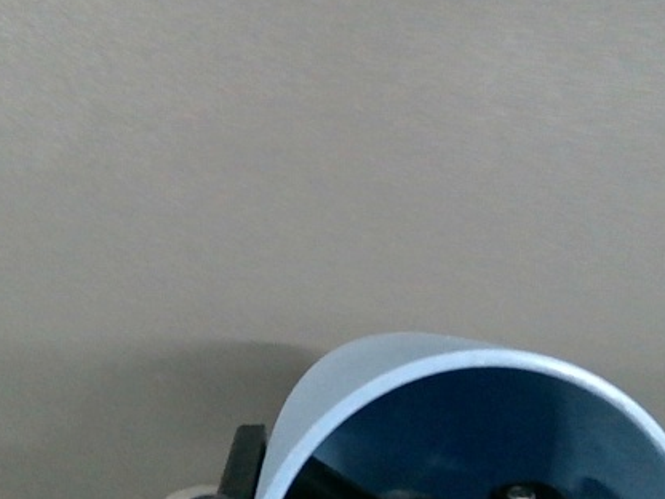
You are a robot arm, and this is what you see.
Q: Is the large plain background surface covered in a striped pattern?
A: No, it is plain.
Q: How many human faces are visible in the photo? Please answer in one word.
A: Zero
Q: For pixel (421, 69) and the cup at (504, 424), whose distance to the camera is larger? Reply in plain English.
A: Pixel (421, 69) is farther.
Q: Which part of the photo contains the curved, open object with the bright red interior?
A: The lower right, but its interior is blue.
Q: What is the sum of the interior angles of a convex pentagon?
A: 540 degrees
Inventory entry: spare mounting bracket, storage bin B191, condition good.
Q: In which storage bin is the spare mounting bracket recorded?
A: The spare mounting bracket is recorded in storage bin B191.
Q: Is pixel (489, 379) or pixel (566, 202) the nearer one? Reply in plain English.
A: Looks like pixel (489, 379).
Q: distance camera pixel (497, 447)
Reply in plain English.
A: Depth: 18.1 centimeters.
